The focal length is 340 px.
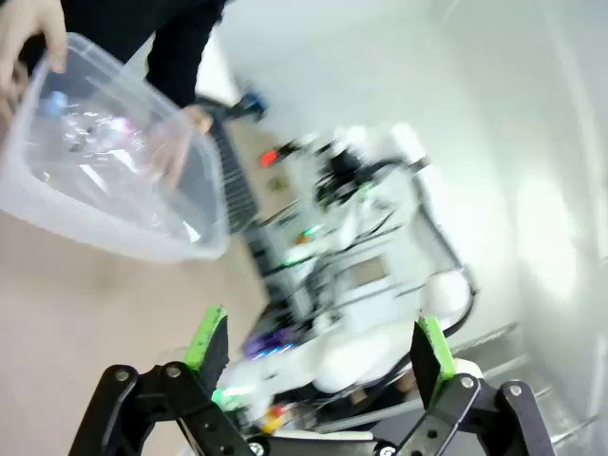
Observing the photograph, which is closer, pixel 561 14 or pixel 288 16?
pixel 561 14

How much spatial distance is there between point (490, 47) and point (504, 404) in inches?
129.45

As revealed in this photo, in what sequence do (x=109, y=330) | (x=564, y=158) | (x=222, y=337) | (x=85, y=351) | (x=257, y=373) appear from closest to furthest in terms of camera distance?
(x=222, y=337), (x=85, y=351), (x=109, y=330), (x=257, y=373), (x=564, y=158)

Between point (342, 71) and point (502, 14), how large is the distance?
158.3cm

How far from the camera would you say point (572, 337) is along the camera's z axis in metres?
2.288

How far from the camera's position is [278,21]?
9.050 ft

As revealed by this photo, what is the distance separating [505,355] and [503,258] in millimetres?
1093

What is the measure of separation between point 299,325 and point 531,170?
2327 millimetres

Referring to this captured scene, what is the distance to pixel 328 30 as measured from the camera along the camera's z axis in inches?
112.34

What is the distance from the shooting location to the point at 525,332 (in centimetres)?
308.3

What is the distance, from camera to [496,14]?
7.015 feet

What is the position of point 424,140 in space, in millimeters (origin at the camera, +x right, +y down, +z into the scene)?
(1132, -875, 3035)

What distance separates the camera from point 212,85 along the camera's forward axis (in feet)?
4.751

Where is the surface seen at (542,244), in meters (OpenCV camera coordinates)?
(2.153, 0.104, 2.586)

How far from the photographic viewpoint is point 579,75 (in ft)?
5.232

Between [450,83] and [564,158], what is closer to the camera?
[564,158]

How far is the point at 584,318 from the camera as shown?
6.913 feet

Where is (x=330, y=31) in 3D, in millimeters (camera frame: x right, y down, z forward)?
(247, -1898, 2867)

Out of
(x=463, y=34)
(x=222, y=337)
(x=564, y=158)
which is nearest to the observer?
(x=222, y=337)

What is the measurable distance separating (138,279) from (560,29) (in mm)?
2723

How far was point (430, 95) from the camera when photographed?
2927 mm

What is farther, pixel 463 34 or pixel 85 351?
pixel 463 34

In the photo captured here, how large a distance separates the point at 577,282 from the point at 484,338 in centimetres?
126.4
